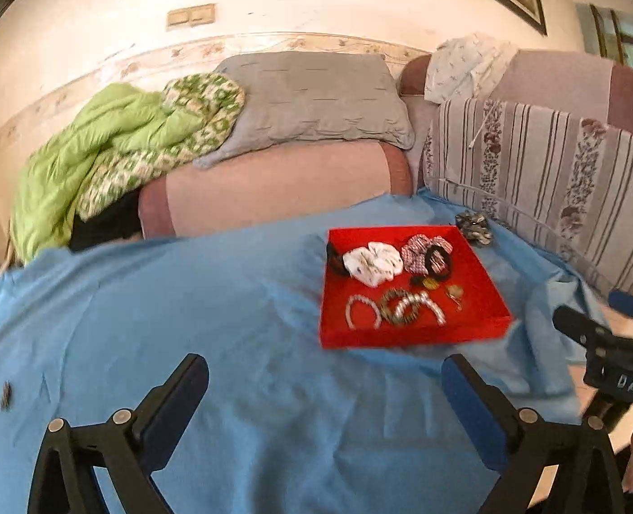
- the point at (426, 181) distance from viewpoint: 0.81 m
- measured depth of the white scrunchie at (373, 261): 0.41 m
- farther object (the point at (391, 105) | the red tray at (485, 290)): the point at (391, 105)
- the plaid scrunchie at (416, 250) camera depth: 0.42 m
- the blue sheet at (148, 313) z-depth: 0.38 m
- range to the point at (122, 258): 0.53 m
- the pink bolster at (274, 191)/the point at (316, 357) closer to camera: the point at (316, 357)
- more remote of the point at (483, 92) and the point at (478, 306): the point at (483, 92)
